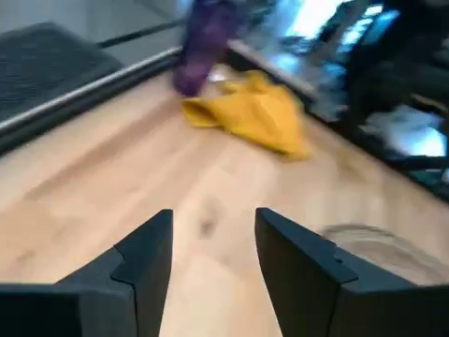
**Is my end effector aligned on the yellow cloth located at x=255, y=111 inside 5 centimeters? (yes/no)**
no

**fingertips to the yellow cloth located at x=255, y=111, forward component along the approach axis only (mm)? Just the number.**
429

